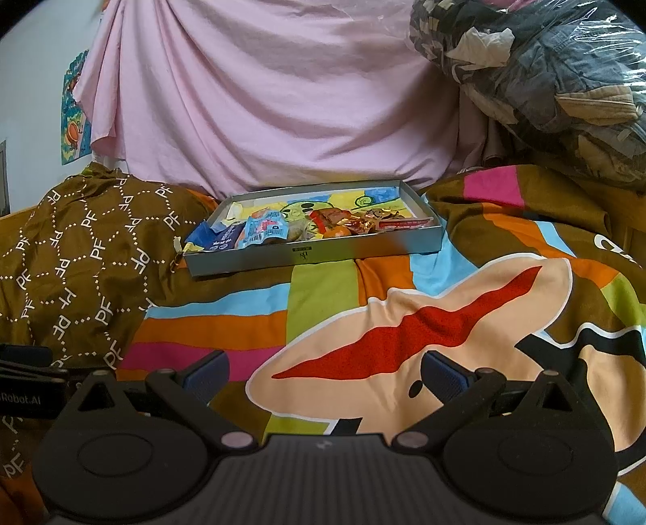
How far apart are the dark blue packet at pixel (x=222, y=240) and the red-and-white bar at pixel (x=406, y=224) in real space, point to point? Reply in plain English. Roughly 249 mm.
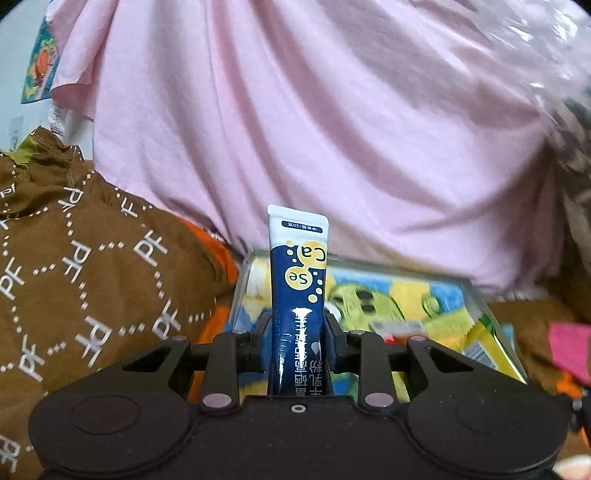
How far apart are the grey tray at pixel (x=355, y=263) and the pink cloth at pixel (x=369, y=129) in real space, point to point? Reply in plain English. Roughly 181 mm.
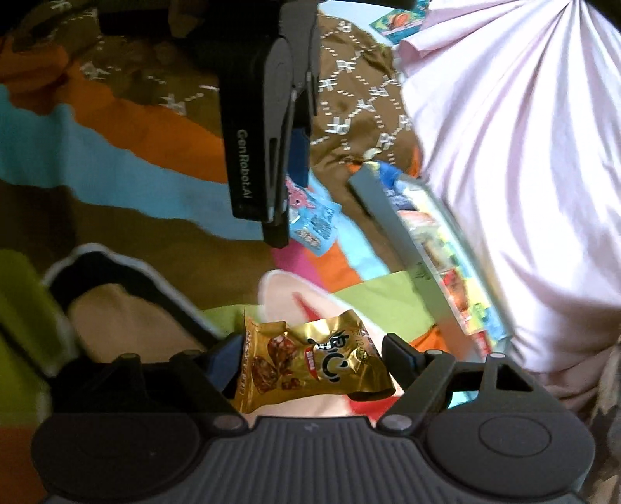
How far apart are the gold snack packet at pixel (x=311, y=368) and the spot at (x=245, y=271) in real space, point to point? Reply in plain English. Roughly 111 mm.
